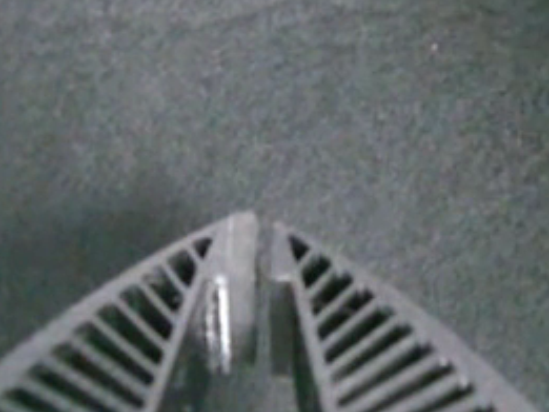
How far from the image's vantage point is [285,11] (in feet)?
0.66

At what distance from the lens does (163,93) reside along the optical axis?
0.20 metres

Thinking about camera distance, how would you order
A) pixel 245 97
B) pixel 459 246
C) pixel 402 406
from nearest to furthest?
pixel 402 406, pixel 459 246, pixel 245 97

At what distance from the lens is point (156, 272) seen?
119 mm

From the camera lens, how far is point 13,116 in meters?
0.21

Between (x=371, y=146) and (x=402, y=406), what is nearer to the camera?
(x=402, y=406)

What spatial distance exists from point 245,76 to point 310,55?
0.047 ft

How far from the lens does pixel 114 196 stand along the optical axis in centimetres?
19.7

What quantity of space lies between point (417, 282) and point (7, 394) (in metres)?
0.10

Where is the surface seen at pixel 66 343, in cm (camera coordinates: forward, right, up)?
(10.2, -2.2, -1.4)

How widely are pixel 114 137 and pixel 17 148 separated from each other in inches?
0.88

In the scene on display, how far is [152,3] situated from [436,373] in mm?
135

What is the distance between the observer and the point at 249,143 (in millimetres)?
192

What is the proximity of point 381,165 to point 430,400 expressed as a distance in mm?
93

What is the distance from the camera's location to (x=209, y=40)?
203 millimetres

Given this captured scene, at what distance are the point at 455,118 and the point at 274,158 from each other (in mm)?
37

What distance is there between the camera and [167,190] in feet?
0.64

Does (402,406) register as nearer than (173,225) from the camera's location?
Yes

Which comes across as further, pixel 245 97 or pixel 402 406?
pixel 245 97

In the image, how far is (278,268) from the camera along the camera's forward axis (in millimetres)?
117

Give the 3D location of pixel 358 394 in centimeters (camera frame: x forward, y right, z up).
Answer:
(9.6, 0.8, -1.9)

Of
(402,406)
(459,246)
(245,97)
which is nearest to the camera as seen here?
(402,406)

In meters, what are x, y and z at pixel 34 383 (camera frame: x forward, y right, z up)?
(0.096, -0.023, -0.017)
